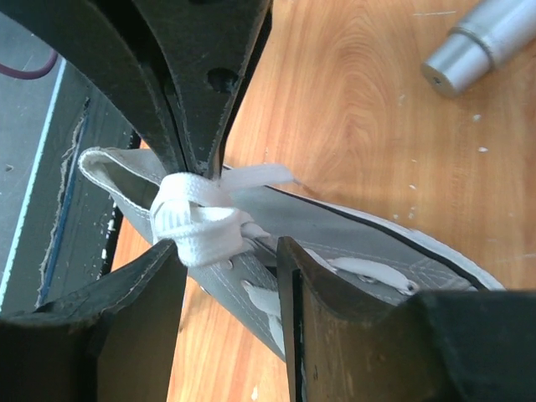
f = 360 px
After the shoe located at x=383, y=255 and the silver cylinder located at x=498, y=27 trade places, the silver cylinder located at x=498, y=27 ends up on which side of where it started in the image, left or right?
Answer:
left
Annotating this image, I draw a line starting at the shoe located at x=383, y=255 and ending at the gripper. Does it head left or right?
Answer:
left
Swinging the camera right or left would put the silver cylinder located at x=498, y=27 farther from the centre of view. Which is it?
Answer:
left
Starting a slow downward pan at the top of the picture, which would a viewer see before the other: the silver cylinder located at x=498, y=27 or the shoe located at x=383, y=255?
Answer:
the silver cylinder
